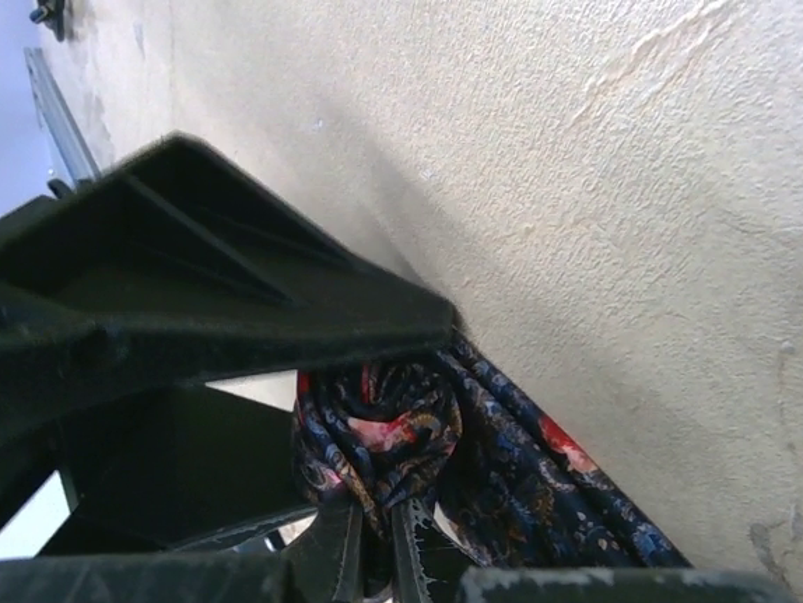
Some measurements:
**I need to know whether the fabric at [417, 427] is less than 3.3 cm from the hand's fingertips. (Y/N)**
Y.

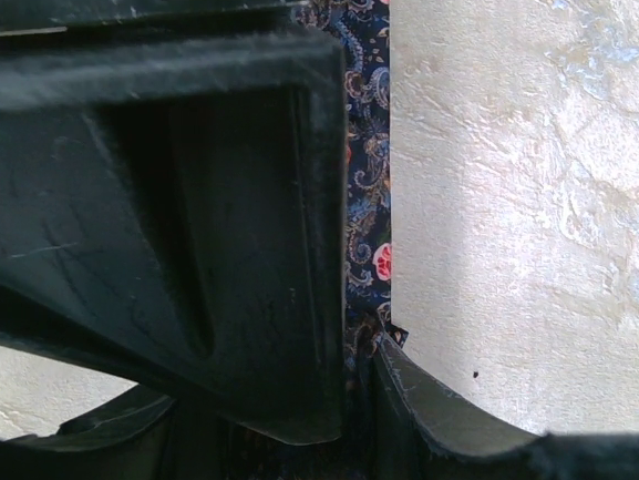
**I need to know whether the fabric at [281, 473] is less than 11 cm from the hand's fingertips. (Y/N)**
Y.

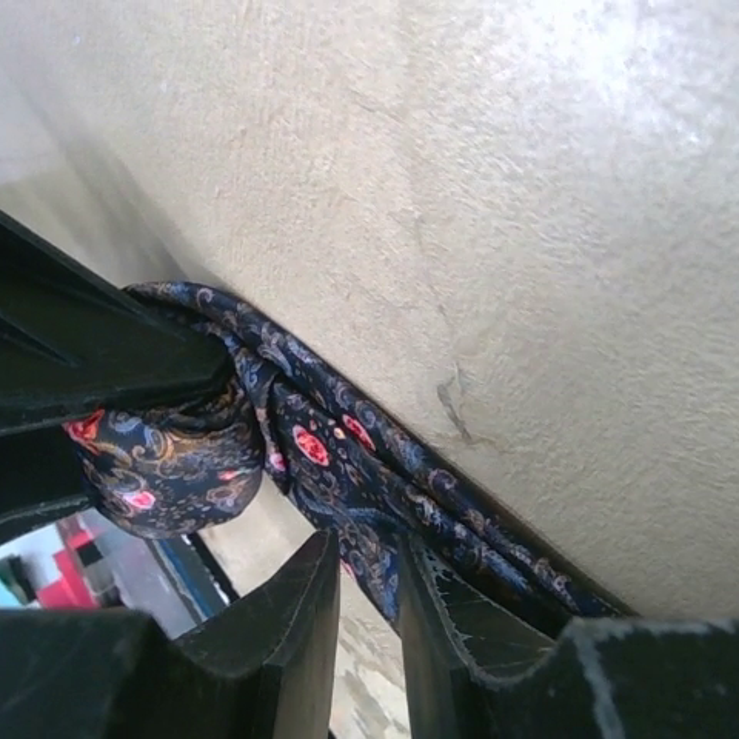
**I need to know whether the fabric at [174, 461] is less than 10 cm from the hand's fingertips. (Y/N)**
Y.

